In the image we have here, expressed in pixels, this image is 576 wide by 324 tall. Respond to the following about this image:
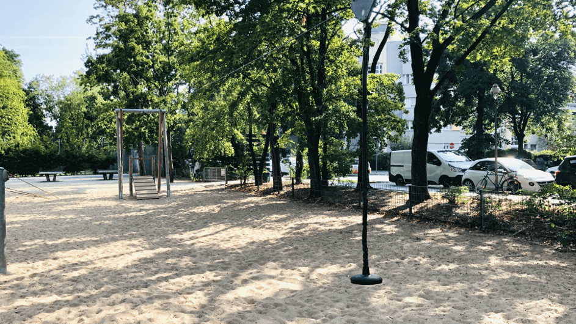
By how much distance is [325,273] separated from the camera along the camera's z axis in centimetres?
681

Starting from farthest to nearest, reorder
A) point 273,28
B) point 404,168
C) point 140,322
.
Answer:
point 404,168
point 273,28
point 140,322

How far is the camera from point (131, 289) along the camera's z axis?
6.01m

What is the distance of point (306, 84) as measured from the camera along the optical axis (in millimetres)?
17016

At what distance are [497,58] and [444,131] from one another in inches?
1640

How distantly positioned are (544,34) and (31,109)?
68810mm

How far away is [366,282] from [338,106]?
11.4 meters

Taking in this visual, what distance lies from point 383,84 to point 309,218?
756cm

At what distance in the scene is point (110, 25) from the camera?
1205 inches

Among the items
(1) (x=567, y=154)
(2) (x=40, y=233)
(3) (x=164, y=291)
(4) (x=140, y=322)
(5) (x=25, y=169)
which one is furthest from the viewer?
(5) (x=25, y=169)

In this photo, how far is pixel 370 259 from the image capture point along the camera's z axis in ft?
25.2

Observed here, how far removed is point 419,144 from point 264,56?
20.2 ft

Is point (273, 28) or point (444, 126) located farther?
point (444, 126)

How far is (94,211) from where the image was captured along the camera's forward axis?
595 inches

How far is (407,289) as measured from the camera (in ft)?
19.3

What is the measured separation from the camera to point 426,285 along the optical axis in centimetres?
607

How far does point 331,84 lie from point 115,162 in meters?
41.8

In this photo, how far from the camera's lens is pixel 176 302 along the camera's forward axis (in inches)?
214

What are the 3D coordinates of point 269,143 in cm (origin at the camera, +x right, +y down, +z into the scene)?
(-100, -102, 2489)

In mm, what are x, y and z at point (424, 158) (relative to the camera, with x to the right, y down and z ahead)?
(4230, -104, 14125)

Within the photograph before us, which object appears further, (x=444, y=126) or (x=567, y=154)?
(x=444, y=126)

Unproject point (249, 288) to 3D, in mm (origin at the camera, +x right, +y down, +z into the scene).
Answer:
(-510, 1681, 6031)

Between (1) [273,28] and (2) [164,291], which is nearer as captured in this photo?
(2) [164,291]
